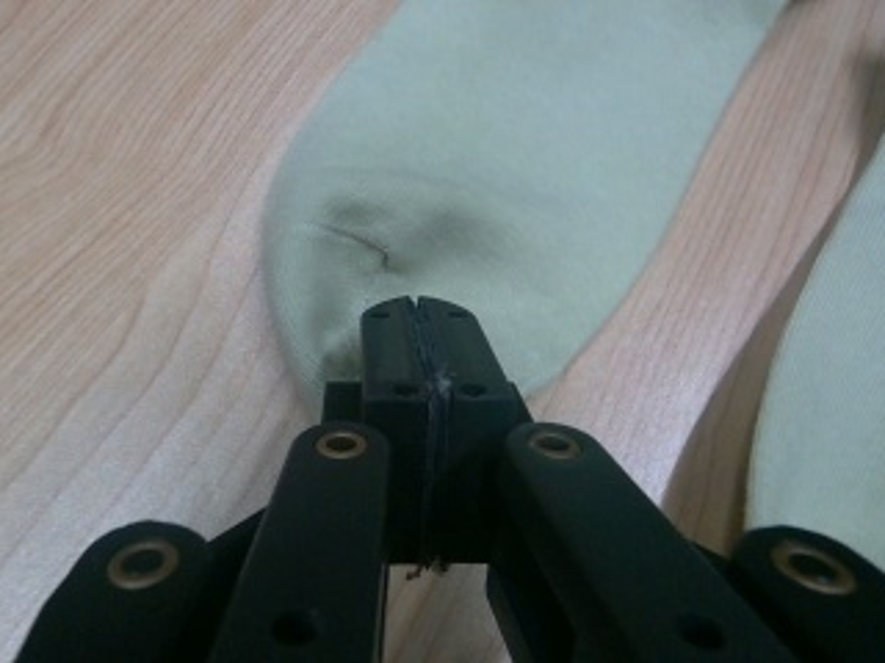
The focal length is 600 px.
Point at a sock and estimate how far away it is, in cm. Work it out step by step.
Pixel: (493, 158)
Edges: (269, 197), (678, 197)
Span in the image = 678 - 269 = 409 px
Real span ≈ 8.7 cm
Distance from the camera = focal length · real span / span in the image = 600 · 8.7 / 409 = 12.8 cm
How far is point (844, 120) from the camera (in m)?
0.132
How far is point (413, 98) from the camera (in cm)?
12.9
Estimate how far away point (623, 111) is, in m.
0.134
